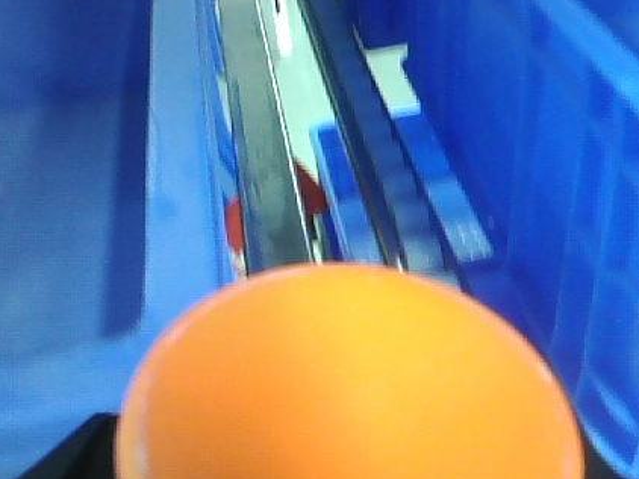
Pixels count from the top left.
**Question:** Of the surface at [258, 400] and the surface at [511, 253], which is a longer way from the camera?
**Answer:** the surface at [511, 253]

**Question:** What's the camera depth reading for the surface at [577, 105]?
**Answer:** 11.0 in

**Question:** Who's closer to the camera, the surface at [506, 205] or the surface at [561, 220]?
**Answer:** the surface at [561, 220]

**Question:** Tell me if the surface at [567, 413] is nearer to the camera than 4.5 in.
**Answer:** yes

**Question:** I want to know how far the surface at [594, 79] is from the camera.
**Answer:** 10.2 in

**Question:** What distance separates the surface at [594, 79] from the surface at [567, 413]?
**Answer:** 8.1 in

